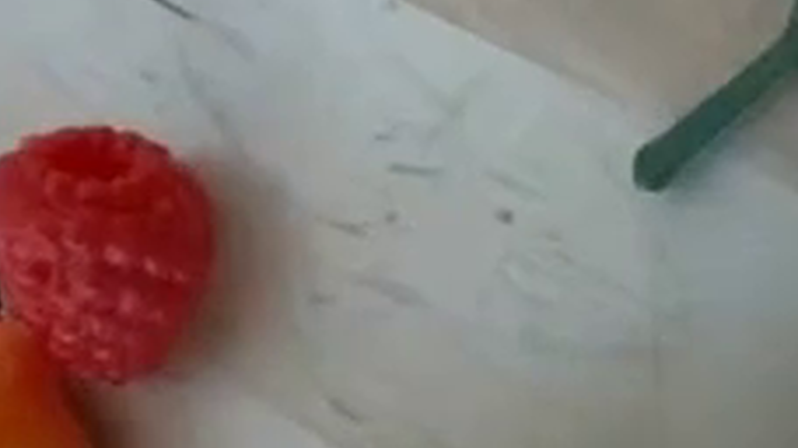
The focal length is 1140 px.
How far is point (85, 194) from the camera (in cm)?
10.9
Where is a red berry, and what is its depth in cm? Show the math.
Position in the image: (92, 201)
Edge pixels: (12, 153), (185, 327)
Size in pixels = √((185 − 12)² + (327 − 153)²) = 245 px
Real size ≈ 2.4 cm
Depth = focal length × real size / size in pixels = 1140 × 2.4 / 245 = 11.2 cm
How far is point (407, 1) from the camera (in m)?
0.12
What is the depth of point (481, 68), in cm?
11.4
